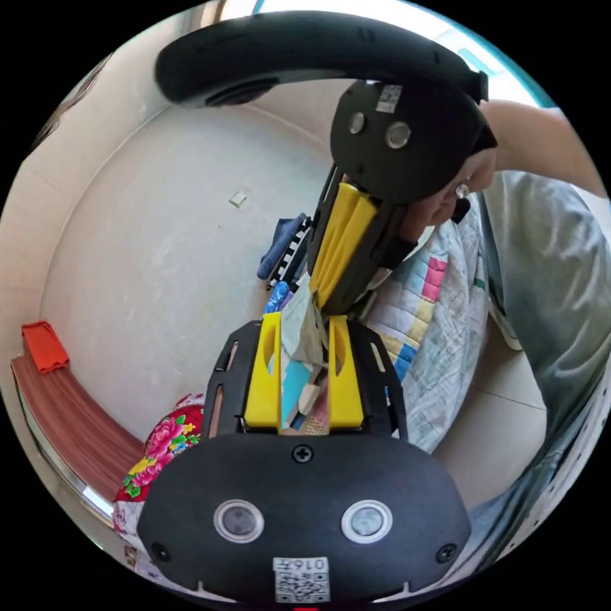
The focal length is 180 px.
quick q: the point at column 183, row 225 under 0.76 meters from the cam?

no

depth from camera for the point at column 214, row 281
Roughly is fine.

Close to 1.4 meters.

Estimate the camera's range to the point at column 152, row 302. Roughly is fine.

Its depth is about 1.2 meters.

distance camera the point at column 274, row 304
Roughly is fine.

The point at column 274, row 304 sits about 1.1 meters away.

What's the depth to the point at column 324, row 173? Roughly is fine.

Approximately 1.8 meters.

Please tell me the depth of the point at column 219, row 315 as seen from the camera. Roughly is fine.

Close to 1.5 meters.

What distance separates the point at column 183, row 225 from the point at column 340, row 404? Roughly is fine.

About 1.8 meters, straight-line.

